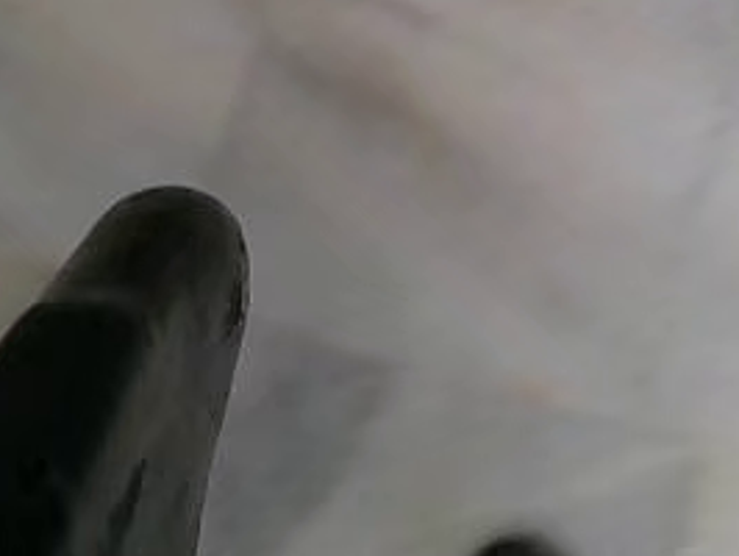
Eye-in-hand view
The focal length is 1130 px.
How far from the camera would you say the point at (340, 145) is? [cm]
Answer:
It's roughly 64.4 cm from the lens.
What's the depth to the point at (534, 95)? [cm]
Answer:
61.6 cm from the camera.
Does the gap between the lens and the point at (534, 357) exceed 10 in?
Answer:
yep
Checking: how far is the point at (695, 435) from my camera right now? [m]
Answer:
0.602 m.
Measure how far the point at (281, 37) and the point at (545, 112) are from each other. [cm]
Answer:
Straight line: 16.3 cm.
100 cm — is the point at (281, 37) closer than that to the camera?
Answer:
yep
